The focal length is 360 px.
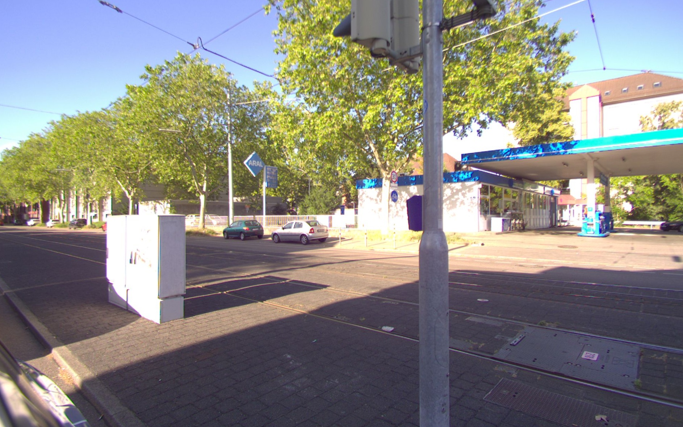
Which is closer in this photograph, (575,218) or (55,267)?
(55,267)

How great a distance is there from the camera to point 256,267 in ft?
32.0

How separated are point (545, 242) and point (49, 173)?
2718 inches

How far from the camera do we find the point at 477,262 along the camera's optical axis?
39.6 feet

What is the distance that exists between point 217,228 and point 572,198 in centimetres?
4516

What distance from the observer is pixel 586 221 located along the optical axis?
42.3 metres

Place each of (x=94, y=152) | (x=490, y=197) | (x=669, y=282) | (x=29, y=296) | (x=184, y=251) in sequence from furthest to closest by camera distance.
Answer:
(x=94, y=152) → (x=490, y=197) → (x=669, y=282) → (x=29, y=296) → (x=184, y=251)

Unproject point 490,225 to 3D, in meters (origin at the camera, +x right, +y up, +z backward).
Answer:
(10.06, -0.81, -24.52)

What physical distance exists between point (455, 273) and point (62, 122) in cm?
5989

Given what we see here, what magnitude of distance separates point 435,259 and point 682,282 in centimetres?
646

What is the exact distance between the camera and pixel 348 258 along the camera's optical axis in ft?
41.5

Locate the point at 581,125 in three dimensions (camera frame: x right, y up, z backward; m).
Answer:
(32.94, 11.70, -50.02)

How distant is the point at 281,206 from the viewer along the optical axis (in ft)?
181

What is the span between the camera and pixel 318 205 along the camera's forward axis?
32.3 meters

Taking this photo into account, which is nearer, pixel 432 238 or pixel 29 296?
pixel 29 296

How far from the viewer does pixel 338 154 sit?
2265cm

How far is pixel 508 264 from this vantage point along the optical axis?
11.1 meters

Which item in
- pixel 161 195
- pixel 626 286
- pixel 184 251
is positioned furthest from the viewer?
pixel 161 195

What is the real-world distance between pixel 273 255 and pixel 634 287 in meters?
10.2

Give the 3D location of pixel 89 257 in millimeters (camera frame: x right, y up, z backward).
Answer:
(-9183, -1564, -13049)

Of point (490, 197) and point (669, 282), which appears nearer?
point (669, 282)

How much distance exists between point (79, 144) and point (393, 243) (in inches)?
1515

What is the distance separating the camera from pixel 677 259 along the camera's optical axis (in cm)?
1190
